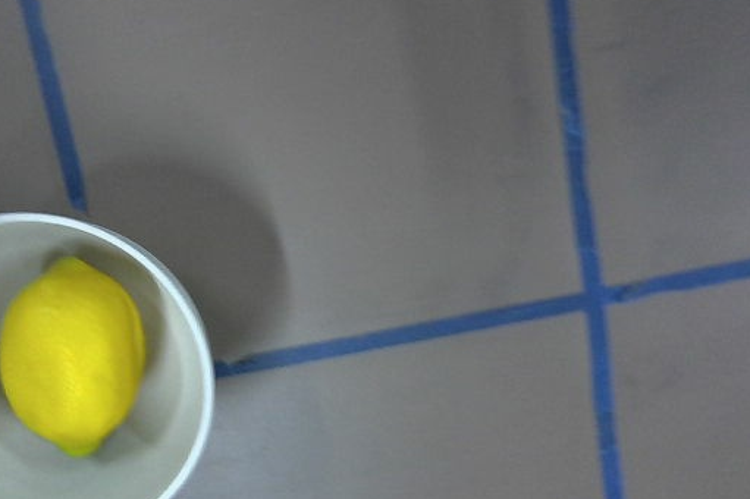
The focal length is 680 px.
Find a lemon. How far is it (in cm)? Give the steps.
Position in the image: (72, 345)
Opposite edges: (17, 416), (127, 293)
Size in pixels = √((127 − 17)² + (416 − 293)²) = 165 px
Real size ≈ 7.6 cm
Distance = focal length × real size / size in pixels = 680 × 7.6 / 165 = 31.3 cm
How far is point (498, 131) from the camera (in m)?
0.326
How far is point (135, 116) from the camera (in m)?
0.332
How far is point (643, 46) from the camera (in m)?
0.314
